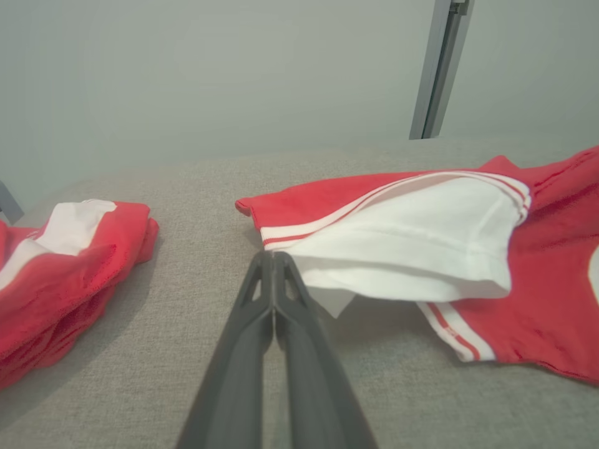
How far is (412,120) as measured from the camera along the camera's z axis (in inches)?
25.09

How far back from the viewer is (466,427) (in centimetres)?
13.0

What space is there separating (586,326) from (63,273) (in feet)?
0.845

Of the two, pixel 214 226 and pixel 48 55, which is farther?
pixel 48 55

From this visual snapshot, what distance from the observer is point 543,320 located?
0.514 feet

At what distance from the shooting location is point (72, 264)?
13.7 centimetres

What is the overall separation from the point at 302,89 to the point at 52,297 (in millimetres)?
544

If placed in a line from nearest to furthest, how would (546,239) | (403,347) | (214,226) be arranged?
(403,347)
(546,239)
(214,226)

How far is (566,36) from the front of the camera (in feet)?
1.879

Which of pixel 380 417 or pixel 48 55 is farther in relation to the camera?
pixel 48 55

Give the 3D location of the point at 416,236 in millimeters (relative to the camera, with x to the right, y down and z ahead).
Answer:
(51, 5, 138)

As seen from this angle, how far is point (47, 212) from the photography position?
27.6 cm

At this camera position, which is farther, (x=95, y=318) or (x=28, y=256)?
(x=95, y=318)

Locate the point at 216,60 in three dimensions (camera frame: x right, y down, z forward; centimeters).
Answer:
(-14.5, -28.5, 53.2)

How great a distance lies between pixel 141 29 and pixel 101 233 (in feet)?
1.560

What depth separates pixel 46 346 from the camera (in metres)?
0.139

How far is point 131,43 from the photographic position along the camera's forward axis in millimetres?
499

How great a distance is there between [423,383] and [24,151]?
2.578 ft

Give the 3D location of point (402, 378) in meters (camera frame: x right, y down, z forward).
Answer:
(0.049, 0.074, 0.145)

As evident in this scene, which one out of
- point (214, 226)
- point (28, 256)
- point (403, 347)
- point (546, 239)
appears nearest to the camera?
point (28, 256)

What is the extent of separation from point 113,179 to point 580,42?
0.819 meters

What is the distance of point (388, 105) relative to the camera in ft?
2.014

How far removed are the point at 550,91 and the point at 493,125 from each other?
0.377 feet
